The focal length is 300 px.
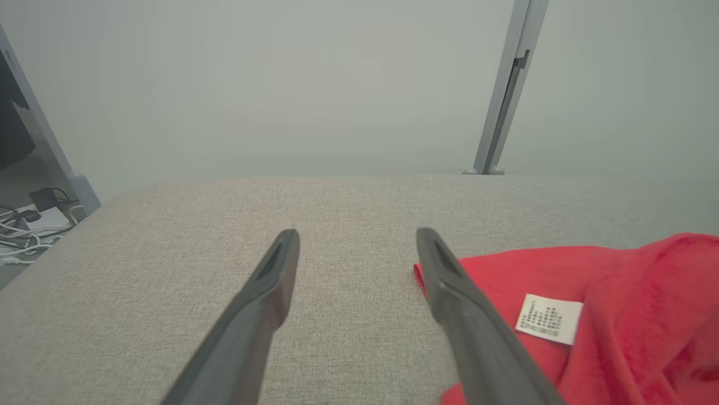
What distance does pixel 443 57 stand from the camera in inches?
23.71

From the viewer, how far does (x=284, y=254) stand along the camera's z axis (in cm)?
9.0

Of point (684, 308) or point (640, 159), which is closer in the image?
point (684, 308)

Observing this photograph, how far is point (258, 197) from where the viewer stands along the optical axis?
37.0 cm

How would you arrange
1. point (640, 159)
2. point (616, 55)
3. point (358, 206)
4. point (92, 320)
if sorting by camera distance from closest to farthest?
point (92, 320) < point (358, 206) < point (616, 55) < point (640, 159)

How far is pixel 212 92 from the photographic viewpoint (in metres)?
0.623

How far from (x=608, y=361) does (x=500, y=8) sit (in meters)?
0.631

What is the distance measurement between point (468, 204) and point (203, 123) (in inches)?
23.22

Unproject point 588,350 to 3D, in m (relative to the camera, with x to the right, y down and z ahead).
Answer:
(0.121, 0.079, 0.146)

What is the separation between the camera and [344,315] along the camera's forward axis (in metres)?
0.213

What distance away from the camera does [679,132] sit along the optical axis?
69.6 cm

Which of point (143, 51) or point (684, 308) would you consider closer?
point (684, 308)

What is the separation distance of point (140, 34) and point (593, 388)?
0.794 meters

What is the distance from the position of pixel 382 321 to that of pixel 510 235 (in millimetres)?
167

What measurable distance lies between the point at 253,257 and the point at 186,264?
0.059 meters

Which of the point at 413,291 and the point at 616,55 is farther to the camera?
the point at 616,55

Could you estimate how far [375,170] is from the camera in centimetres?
73.0

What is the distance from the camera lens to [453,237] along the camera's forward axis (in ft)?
0.942

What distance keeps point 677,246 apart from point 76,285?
45.4 cm

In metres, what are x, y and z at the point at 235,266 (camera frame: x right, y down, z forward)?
(-0.109, 0.057, 0.257)

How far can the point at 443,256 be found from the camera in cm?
8.9

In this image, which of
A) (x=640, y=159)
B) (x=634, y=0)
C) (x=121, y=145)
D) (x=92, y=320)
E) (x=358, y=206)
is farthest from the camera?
(x=640, y=159)

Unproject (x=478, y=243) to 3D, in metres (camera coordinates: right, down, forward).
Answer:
(0.114, 0.040, 0.281)
